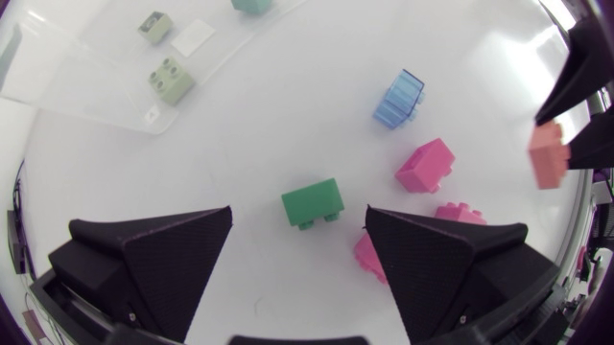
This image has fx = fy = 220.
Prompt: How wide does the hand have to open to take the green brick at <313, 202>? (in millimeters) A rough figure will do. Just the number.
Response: 19

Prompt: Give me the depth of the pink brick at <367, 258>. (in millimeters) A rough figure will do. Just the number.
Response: 111

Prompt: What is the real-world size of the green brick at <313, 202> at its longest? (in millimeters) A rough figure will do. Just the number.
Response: 32

